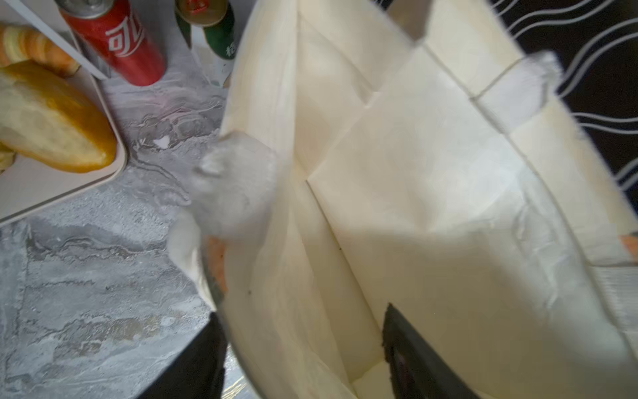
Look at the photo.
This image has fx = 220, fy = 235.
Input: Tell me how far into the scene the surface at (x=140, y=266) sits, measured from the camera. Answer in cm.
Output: 30 cm
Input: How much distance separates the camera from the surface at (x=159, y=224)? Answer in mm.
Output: 314 mm
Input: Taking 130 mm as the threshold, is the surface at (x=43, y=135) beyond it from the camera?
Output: yes
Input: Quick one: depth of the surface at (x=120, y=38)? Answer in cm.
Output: 24 cm
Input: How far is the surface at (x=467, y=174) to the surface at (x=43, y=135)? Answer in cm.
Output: 44 cm
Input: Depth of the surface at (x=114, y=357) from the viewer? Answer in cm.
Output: 29 cm
